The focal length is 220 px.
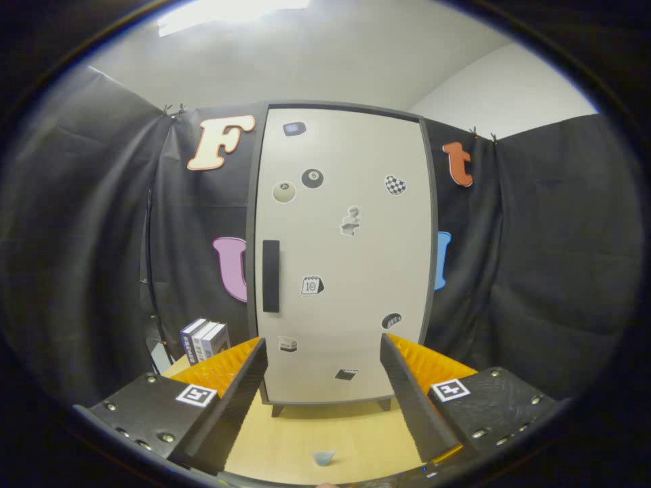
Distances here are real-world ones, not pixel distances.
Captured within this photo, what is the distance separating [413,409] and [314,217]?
0.35m

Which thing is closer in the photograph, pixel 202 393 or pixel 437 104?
pixel 202 393

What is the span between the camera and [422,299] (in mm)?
415

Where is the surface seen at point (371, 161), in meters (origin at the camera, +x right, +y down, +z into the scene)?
(0.089, -0.183, 0.397)

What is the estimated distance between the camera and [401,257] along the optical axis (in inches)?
15.94

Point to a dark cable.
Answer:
(149, 271)

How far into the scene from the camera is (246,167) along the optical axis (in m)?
0.81

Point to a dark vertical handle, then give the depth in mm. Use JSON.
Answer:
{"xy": [270, 276], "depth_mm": 371}

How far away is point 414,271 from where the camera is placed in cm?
40.9

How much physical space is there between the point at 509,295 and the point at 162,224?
5.599ft

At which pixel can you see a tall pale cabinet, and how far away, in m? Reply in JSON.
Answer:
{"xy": [341, 251], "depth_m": 0.392}

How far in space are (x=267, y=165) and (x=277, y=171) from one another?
2.3cm

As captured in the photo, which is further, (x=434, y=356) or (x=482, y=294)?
(x=482, y=294)

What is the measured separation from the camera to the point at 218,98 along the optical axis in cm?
97.5

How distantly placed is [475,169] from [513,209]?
0.33 m

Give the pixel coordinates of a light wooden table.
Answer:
(326, 430)

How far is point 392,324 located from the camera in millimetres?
412

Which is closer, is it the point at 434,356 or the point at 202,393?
the point at 202,393

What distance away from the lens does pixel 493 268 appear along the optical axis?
0.95 meters

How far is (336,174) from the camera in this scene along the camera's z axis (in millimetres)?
390

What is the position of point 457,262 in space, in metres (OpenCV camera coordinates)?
(0.640, 0.097, 0.943)
